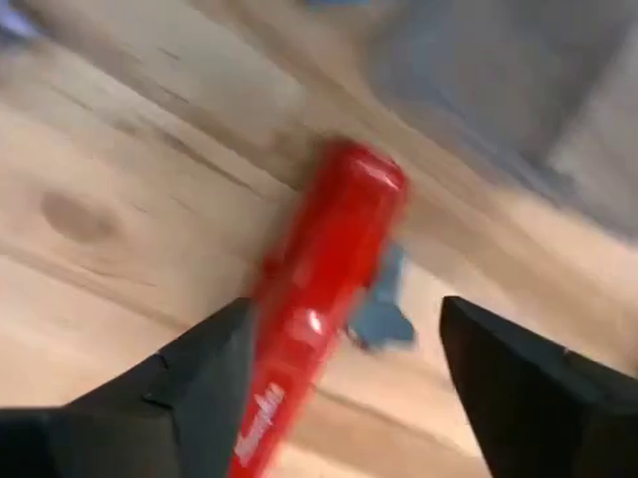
How far does the surface at (4, 272) sit from the surface at (549, 243)?
around 0.297 metres

In this picture, how far from the camera is the surface at (624, 104)?
around 0.248 metres

Range to the surface at (533, 421)?
around 0.070 metres

farther from camera: the surface at (214, 69) or the surface at (549, 243)?
the surface at (549, 243)

